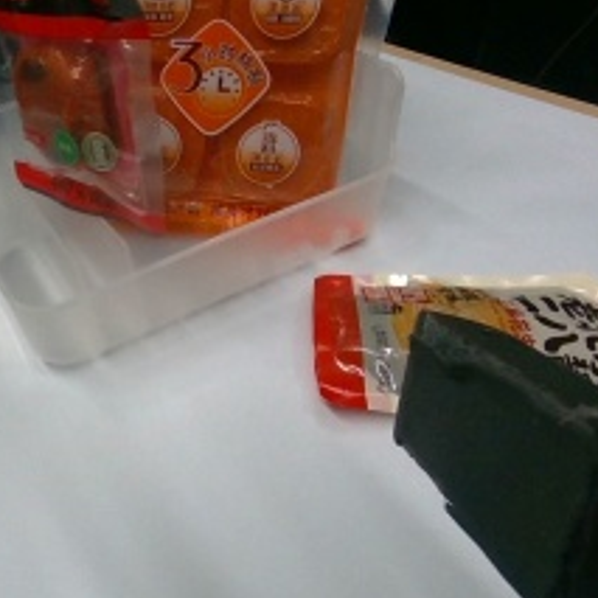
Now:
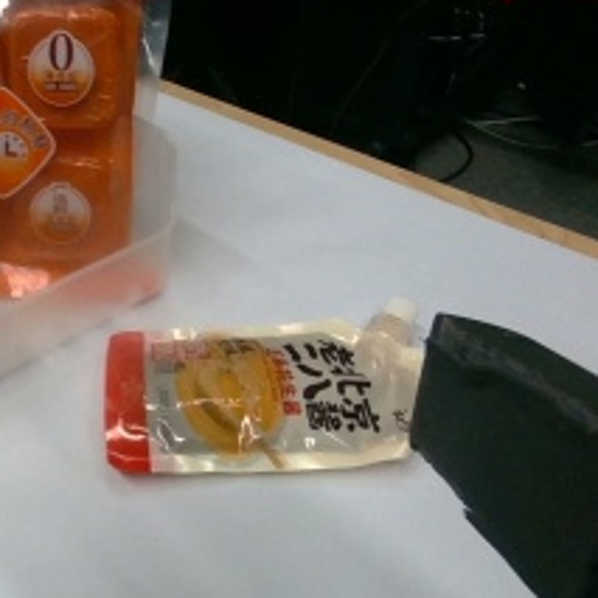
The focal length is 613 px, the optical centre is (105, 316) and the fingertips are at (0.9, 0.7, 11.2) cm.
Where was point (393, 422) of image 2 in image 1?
out of view
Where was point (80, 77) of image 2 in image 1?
[305, 8]
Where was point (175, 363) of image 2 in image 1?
[391, 306]
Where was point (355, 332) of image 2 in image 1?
out of view
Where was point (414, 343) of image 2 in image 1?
out of view
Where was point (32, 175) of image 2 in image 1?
[242, 112]
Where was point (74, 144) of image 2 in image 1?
[289, 81]
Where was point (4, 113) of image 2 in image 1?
[220, 48]
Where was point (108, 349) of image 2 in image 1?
[313, 290]
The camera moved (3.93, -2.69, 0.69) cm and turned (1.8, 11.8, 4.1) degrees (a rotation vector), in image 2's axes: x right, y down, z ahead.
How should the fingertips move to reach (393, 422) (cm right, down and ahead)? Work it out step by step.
In image 1: out of view, so can't triangulate
Estimated depth ≈ 27.6 cm
Right of the camera = (x - centre x) × depth / focal length = (393 - 105) × 27.6 / 613 = 13.0 cm
Down from the camera = (y - centre y) × depth / focal length = (422 - 316) × 27.6 / 613 = 4.8 cm
From the fingertips = (right, down, depth) - fingertips = (13.0, 4.8, 27.6) - (0.9, 0.7, 11.2) = (12.1, 4.1, 16.4) cm
Between the fingers? no
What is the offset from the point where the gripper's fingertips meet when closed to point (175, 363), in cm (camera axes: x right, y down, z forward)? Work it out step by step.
In image 1: (391, 306)
Lens distortion: small
With the camera's turn undone = (391, 306) rotated by (-1.8, -11.8, -4.1) degrees = (248, 311)
Shift in x = 248 - 175 = 73 px
Pixels from centre = 248 - 105 = 143 px
Depth = (focal length × move right - pixels from centre × move ahead) / shift = (613 × 3.93 - 143 × 0.69) / 73 = (2409.09 - 98.67) / 73 = 2310.42 / 73 = 31.6 cm
Right of the camera = (x - centre x) × depth / focal length = (175 - 105) × 31.6 / 613 = 3.6 cm
Down from the camera = (y - centre y) × depth / focal length = (363 - 316) × 31.6 / 613 = 2.4 cm
From the fingertips = (right, down, depth) - fingertips = (3.6, 2.4, 31.6) - (0.9, 0.7, 11.2) = (2.7, 1.7, 20.4) cm
Between the fingers? no
